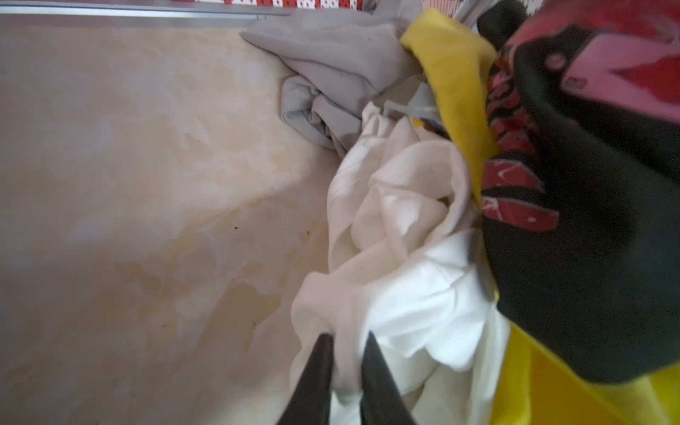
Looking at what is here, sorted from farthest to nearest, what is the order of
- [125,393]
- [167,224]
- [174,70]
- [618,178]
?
[174,70]
[167,224]
[125,393]
[618,178]

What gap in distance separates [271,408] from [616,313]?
5.49 inches

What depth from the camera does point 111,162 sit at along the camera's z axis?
12.9 cm

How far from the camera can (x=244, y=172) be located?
159mm

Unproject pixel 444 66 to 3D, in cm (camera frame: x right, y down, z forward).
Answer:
(5.9, -7.9, 14.0)

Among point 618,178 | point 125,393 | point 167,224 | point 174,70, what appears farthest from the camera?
point 174,70

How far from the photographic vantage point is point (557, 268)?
74mm

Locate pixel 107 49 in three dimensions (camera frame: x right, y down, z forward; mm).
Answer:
(-151, -96, 152)

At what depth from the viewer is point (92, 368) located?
0.099 m

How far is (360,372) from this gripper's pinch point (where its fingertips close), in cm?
2.7

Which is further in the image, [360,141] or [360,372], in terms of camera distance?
[360,141]

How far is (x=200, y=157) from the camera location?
150 mm

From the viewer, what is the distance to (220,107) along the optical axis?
0.170m

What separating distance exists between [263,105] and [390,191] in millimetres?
126

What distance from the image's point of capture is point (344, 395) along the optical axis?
2.58 inches

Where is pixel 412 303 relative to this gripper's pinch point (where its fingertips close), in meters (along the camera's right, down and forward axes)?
(0.026, -0.019, -0.006)

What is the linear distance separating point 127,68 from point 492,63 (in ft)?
0.737

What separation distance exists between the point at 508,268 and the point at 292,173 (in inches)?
5.45

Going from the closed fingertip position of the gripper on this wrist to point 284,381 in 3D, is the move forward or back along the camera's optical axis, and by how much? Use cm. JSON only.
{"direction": "forward", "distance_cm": 3.0}

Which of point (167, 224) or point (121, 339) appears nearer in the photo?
point (121, 339)

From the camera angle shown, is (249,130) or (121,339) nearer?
(121,339)

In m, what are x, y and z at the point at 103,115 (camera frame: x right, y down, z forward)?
(-0.138, -0.051, 0.137)

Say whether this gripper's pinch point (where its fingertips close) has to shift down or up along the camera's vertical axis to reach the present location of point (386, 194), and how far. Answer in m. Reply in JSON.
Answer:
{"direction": "up", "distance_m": 0.058}

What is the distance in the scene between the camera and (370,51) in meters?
0.173

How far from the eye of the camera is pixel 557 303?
7.5 cm

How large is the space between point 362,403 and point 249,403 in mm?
86

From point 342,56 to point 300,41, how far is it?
0.043 meters
